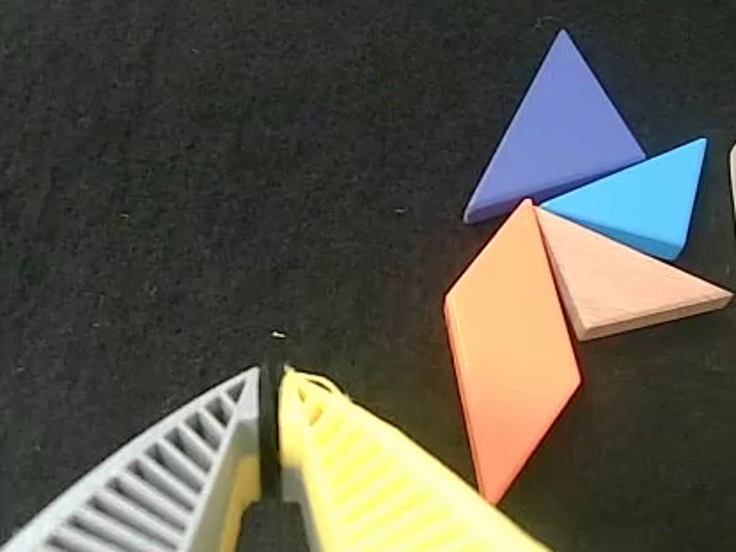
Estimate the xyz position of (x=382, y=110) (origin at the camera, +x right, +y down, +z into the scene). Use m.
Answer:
(0.004, -0.045, 0.218)

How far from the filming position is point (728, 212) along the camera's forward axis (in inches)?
7.92

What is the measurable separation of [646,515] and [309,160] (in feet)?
0.374

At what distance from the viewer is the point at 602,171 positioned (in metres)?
0.198

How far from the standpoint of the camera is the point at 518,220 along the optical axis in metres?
0.191

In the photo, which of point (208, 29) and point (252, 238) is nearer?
point (252, 238)

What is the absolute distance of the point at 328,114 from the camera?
0.716 ft

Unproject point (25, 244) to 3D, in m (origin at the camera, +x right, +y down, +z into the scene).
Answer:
(-0.088, -0.008, 0.201)

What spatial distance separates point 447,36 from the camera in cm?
23.0

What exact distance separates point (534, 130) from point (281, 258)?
0.071 meters

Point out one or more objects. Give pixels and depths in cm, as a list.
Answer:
- orange parallelogram [513,346]: 17.6 cm

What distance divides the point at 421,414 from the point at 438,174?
64 millimetres

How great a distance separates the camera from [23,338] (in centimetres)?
18.9

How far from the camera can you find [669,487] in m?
0.171

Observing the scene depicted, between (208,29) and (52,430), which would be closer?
(52,430)

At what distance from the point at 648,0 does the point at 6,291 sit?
19.1cm

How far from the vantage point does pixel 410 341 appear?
0.186 meters
